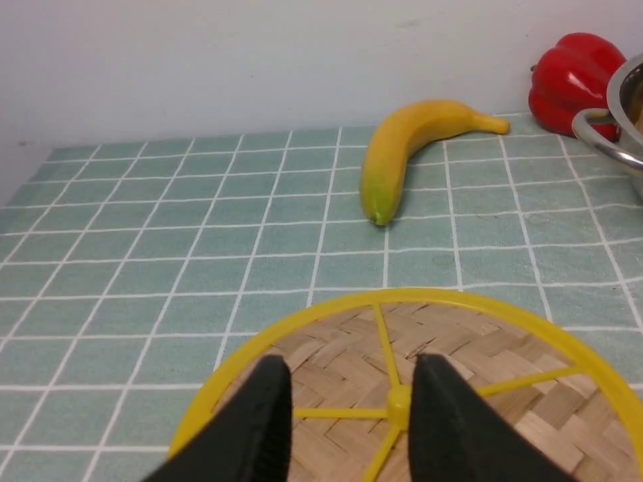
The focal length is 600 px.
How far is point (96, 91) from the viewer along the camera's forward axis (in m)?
0.527

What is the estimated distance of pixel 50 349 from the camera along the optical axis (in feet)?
1.136

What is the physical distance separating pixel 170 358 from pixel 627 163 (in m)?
0.269

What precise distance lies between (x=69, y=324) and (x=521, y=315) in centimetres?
25.8

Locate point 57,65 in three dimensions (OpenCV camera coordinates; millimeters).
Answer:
(-219, -146, 514)

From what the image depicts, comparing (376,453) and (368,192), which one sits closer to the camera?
(376,453)

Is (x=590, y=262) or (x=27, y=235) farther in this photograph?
(x=27, y=235)

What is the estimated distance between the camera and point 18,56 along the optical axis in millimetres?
510

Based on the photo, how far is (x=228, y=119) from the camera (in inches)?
21.32

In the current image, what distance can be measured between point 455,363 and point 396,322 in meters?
0.042

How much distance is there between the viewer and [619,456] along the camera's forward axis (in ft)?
0.791

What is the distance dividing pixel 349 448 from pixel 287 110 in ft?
1.133

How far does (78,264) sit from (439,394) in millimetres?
362

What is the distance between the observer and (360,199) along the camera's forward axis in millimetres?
412

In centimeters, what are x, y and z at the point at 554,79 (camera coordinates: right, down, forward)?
(18.1, -12.6, 46.8)

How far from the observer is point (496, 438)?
3.30 inches

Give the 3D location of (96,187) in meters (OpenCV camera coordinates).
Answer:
(-0.180, -0.043, 0.491)

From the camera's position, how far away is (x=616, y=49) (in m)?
0.467

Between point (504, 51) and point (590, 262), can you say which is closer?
point (590, 262)

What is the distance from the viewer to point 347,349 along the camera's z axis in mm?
309

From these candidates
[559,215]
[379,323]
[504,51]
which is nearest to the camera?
[379,323]

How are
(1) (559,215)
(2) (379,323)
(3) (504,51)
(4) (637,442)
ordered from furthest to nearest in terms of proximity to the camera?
(3) (504,51)
(1) (559,215)
(2) (379,323)
(4) (637,442)

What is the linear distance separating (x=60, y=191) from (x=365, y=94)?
26.3 cm
